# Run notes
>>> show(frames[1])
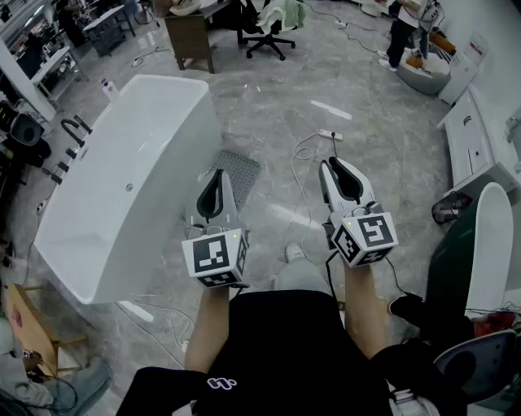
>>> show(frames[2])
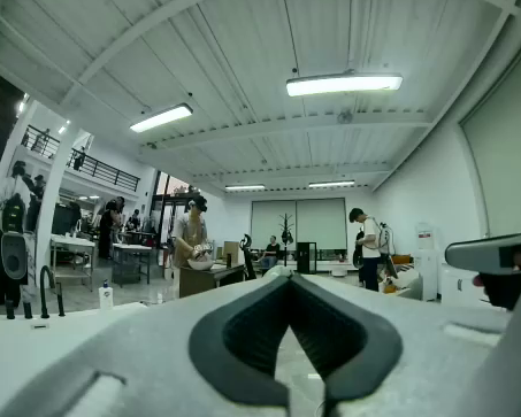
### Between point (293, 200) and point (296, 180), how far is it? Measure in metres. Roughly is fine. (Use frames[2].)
0.6 meters

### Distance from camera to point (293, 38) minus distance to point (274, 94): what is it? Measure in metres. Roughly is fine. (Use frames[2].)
-0.8 meters

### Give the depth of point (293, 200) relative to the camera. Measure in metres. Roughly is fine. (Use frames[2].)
4.9 meters

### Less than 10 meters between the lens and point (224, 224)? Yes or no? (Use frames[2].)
yes

